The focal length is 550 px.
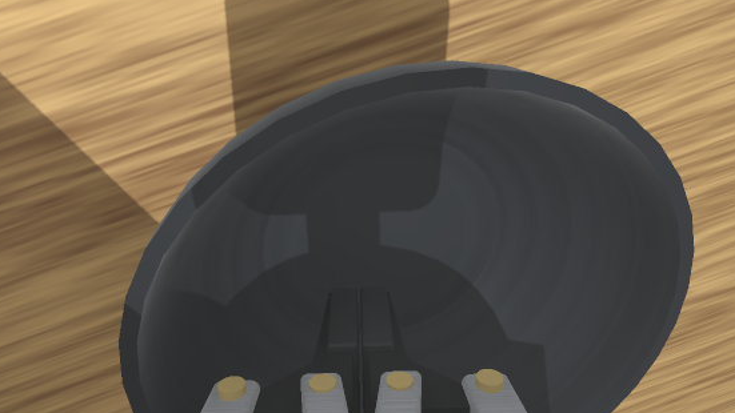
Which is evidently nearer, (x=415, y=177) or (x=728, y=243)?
(x=415, y=177)

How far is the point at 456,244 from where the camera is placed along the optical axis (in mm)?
148

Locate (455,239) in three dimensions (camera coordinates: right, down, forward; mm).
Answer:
(24, 9, 147)

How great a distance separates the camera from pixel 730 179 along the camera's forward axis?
162mm

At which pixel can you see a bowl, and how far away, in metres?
(432, 219), 0.142 metres

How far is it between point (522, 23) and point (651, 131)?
5.2 cm

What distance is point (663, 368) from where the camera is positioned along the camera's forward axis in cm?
20.3

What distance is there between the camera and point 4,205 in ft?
0.399

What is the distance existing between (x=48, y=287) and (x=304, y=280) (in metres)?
0.062

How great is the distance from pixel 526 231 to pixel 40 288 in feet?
0.403

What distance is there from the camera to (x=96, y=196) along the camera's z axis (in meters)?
0.125

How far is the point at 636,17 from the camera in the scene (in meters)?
0.130

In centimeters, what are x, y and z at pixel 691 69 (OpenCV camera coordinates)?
(8.3, -3.5, 14.0)

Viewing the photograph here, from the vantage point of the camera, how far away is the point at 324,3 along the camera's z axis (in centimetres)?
11.4

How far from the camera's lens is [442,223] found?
144 mm

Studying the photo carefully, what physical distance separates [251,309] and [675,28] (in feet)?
0.411
